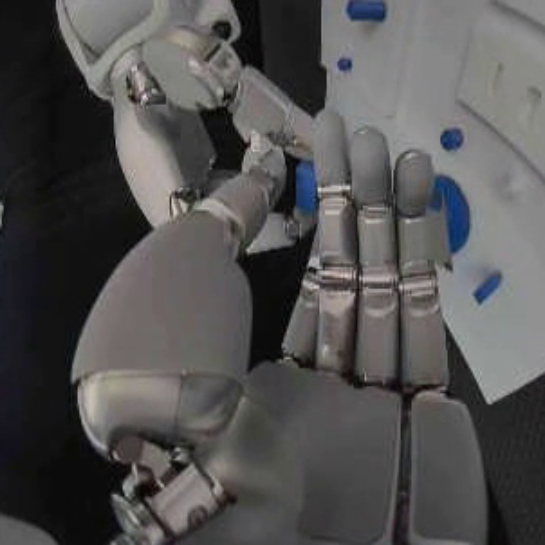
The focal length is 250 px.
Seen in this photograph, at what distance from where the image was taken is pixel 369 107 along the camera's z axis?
246 millimetres

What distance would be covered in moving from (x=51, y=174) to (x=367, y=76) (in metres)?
1.678

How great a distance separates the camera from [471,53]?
0.355ft

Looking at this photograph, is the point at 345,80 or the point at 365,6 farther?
the point at 345,80

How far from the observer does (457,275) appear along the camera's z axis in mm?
200

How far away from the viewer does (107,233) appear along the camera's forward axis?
872 millimetres

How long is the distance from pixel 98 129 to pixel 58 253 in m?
0.593

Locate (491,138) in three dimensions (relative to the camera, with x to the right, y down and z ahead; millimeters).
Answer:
(158, -70, 123)

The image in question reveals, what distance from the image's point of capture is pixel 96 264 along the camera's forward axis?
80.1 centimetres

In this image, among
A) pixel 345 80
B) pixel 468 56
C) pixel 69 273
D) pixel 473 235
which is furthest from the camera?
pixel 69 273

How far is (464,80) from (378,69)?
0.099 m

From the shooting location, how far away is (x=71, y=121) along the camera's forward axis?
3.111ft

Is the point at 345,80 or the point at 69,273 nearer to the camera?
the point at 345,80

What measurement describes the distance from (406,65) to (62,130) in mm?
1557

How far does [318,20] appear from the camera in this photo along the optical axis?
28.3cm

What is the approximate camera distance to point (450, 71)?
0.133 m

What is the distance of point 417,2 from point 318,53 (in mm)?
220

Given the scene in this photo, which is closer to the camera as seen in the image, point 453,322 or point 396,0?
point 396,0

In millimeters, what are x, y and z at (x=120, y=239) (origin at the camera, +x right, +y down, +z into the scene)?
(-591, -87, 850)

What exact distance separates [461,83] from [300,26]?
1.071 feet

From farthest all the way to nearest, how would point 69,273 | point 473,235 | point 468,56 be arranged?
point 69,273, point 473,235, point 468,56

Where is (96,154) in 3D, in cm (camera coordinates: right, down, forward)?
(-101.6, -50.6, 113.1)

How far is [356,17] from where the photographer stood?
0.506 ft
